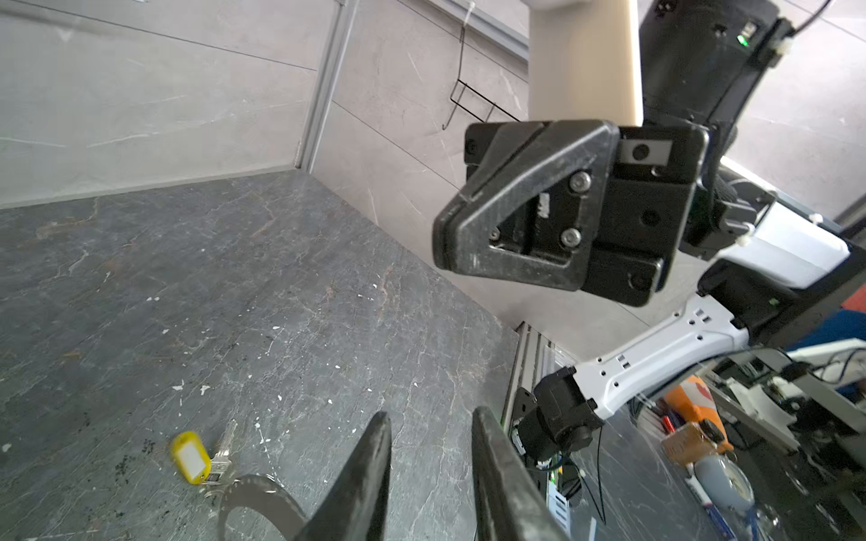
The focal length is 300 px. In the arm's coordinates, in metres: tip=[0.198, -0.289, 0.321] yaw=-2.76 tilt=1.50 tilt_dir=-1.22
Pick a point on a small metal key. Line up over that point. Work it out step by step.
Small metal key: at (224, 447)
Where the gripper would land: below the image
Error right in the image ≈ -0.099 m
Error up in the image ≈ 0.123 m
Image right, in the arm's axes = (cos(yaw), sin(yaw)) = (cos(-2.76), sin(-2.76)) = (-0.928, -0.372)
Image up, in the arm's axes = (-sin(yaw), cos(yaw)) = (0.372, -0.928)
Move = error right × image right + error up × image up = -0.099 × (-0.928, -0.372) + 0.123 × (0.372, -0.928) = (0.138, -0.077) m
Goal = tip + move = (0.198, -0.289) + (0.138, -0.077) = (0.336, -0.366) m
Length of the move = √(0.138² + (-0.077)²) = 0.158 m
Lined up before moving (within 0.02 m)? 0.158 ≥ 0.02, so no
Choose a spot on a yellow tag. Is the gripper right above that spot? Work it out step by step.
Yellow tag: at (191, 456)
Where the gripper would land: below the image
Error right in the image ≈ -0.123 m
Error up in the image ≈ 0.110 m
Image right, in the arm's axes = (cos(yaw), sin(yaw)) = (cos(-2.76), sin(-2.76)) = (-0.928, -0.372)
Image up, in the arm's axes = (-sin(yaw), cos(yaw)) = (0.372, -0.928)
Move = error right × image right + error up × image up = -0.123 × (-0.928, -0.372) + 0.110 × (0.372, -0.928) = (0.155, -0.056) m
Goal = tip + move = (0.198, -0.289) + (0.155, -0.056) = (0.353, -0.345) m
Length of the move = √(0.155² + (-0.056)²) = 0.165 m
Lined up (within 0.02 m)? 0.165 ≥ 0.02, so no
